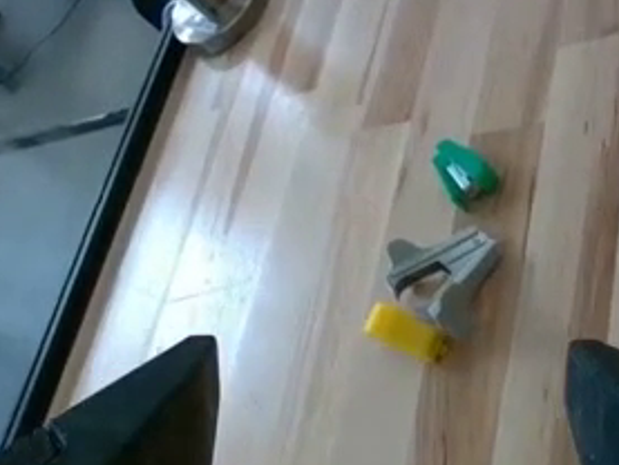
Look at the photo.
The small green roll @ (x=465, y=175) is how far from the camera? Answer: ~0.4 m
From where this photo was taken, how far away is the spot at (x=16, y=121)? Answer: ~3.5 m
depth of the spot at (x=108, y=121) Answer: ~2.9 m
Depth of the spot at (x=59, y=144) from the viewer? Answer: ~3.1 m
